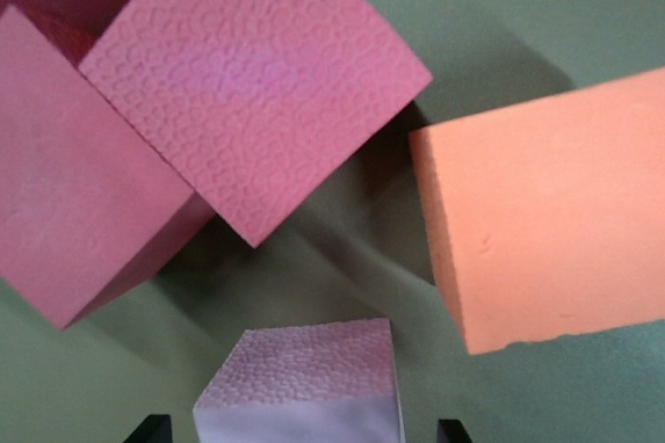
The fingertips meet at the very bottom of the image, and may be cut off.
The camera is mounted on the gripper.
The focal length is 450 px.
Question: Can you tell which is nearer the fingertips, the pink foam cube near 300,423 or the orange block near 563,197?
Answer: pink foam cube

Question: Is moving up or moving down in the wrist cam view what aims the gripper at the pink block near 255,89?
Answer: up

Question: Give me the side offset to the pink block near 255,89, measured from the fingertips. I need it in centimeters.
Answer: left: 0.8

